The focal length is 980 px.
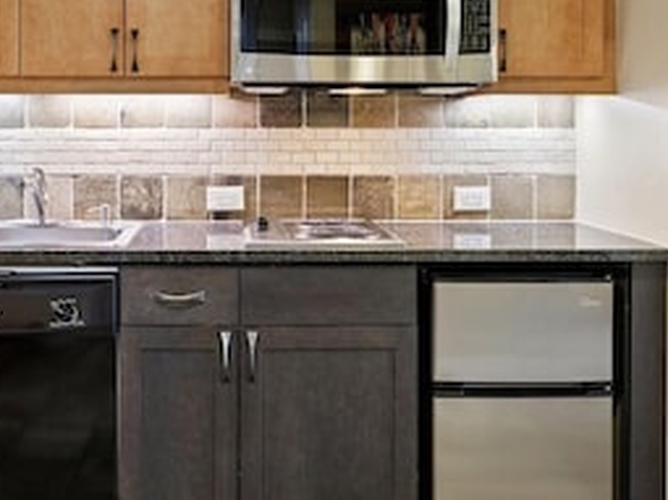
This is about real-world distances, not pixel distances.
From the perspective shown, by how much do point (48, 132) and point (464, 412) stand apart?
162 cm

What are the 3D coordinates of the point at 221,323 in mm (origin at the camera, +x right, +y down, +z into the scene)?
(-304, 192, 2645)

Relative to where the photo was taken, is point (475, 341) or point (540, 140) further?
point (540, 140)

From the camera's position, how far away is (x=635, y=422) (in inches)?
110

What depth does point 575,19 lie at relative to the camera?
10.00 ft

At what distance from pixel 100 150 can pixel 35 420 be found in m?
1.02

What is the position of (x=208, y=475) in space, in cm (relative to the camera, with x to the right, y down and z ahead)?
(-34, 59, 268)

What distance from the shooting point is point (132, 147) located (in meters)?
3.26

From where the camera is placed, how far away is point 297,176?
3328 millimetres

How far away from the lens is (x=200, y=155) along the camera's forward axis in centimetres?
329

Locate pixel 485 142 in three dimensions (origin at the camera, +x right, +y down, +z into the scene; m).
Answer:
(0.51, -0.37, 3.39)

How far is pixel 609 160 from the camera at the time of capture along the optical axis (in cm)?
316

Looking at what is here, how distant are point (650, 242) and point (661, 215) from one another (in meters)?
0.09

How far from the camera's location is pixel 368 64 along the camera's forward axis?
9.50ft

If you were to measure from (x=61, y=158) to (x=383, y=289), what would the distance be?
126 centimetres

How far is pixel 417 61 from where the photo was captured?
2.90 m

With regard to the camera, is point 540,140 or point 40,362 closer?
point 40,362

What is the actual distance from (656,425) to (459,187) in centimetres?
100

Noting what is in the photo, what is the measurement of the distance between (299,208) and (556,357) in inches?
40.3

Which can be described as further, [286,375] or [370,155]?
[370,155]

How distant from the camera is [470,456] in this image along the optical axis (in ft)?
8.91
